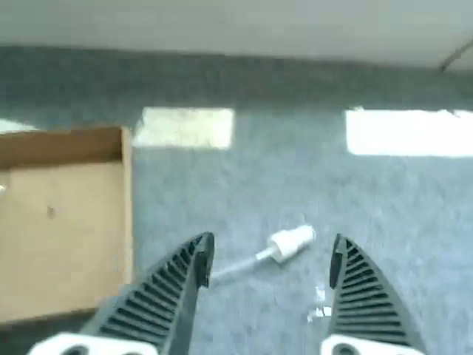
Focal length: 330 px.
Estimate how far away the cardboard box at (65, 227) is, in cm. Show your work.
Physical span: about 14.8 cm
Edge pixels: (64, 131), (66, 313)
Span in the image = sqrt((66 - 64)^2 + (313 - 131)^2) = 182 px
Distance = focal length * physical span / span in the image = 330 * 14.8 / 182 = 26.8 cm
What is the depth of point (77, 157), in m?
0.315
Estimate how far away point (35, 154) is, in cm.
30.1
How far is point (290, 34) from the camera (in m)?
0.421
